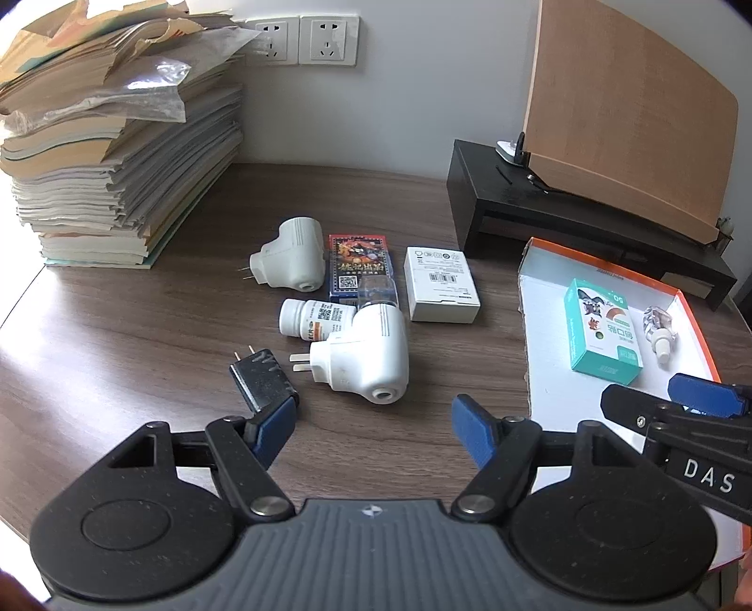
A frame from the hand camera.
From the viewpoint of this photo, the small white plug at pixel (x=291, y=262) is 287 mm away.
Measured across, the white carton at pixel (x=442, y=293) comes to 62 mm.
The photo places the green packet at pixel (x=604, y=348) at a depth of 258 mm.
